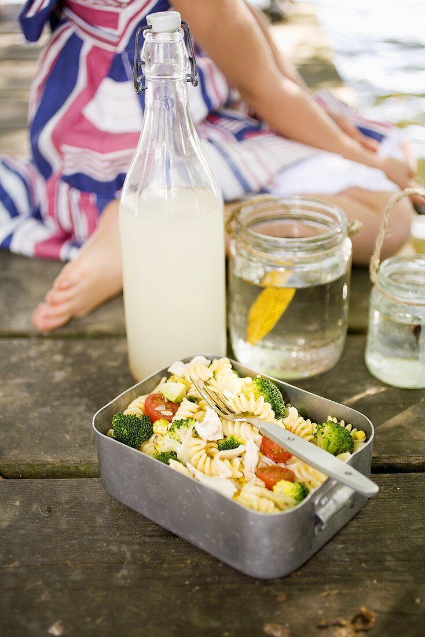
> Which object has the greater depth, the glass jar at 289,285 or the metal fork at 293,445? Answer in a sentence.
As for the glass jar at 289,285 and the metal fork at 293,445, the farther away is the glass jar.
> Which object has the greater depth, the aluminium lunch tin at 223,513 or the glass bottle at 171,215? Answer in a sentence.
As for the aluminium lunch tin at 223,513 and the glass bottle at 171,215, the farther away is the glass bottle.
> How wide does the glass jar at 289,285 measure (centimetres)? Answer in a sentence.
A grasp on the glass jar at 289,285 requires a jaw opening of about 10.1 centimetres.
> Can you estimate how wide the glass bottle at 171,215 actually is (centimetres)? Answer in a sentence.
The glass bottle at 171,215 is roughly 8.2 centimetres across.
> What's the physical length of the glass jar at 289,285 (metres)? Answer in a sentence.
The object referred to as the glass jar at 289,285 is roughly 0.155 metres long.
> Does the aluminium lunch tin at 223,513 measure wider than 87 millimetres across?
yes
